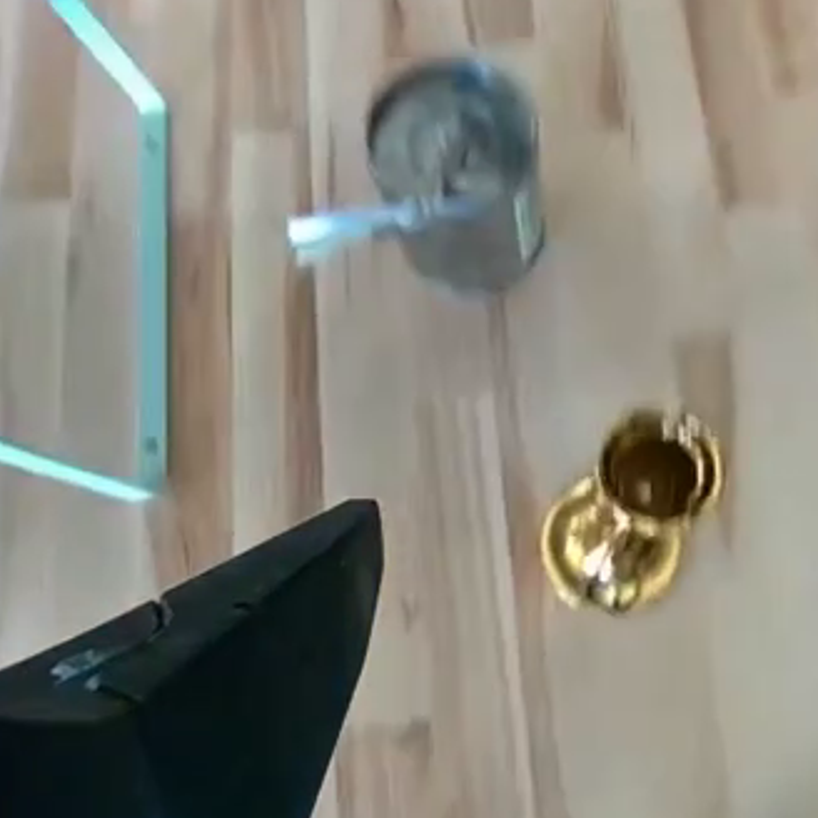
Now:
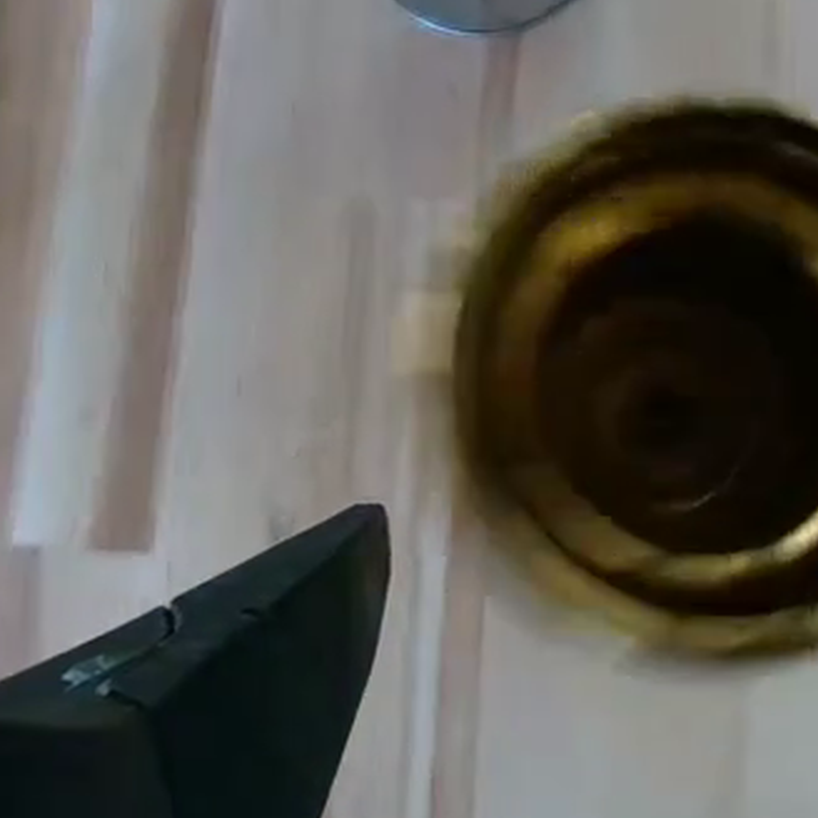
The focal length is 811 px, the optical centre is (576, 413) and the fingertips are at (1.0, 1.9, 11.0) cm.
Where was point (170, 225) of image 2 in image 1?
[307, 442]
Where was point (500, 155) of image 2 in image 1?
[505, 363]
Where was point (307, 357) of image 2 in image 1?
[407, 503]
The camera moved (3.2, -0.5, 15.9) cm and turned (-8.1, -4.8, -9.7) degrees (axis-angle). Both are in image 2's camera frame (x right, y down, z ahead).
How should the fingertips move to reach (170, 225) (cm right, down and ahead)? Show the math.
Same point in image 1: (307, 442)
Lens distortion: small
With the camera's turn undone = (307, 442) rotated by (8.1, 4.8, 9.7) degrees = (387, 289)
Disparity in x = 387 - 170 = 217 px
Pixels from centre = 387 - 576 = -189 px
Depth = (focal length · move right - pixels from centre · move ahead) / disparity = (811 · 3.2 - (-189) · 15.9) / 217 = (2595.2 - (-3005.1)) / 217 = 5600.3 / 217 = 25.8 cm
Right of the camera ≈ -13.0 cm
Down from the camera ≈ -6.1 cm
Offset = (right, down, depth) - fingertips = (-13.0, -6.1, 25.8) - (1.0, 1.9, 11.0) = (-14.0, -8.0, 14.8) cm
Between the fingers? no
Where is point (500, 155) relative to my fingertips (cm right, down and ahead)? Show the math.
Same point in image 1: (505, 363)
Lens distortion: small
With the camera's turn undone = (505, 363) rotated by (8.1, 4.8, 9.7) degrees = (592, 241)
Disparity in x = 592 - 500 = 92 px
Pixels from centre = 592 - 576 = 16 px
Depth = (focal length · move right - pixels from centre · move ahead) / disparity = (811 · 3.2 - 16 · 15.9) / 92 = (2595.2 - 254.4) / 92 = 2340.8 / 92 = 25.4 cm
Right of the camera = (x - centre x) · depth / focal length = (500 - 576) · 25.4 / 811 = -2.4 cm
Down from the camera = (y - centre y) · depth / focal length = (155 - 413) · 25.4 / 811 = -8.1 cm
Offset = (right, down, depth) - fingertips = (-2.4, -8.1, 25.4) - (1.0, 1.9, 11.0) = (-3.4, -10.0, 14.4) cm
Between the fingers? no
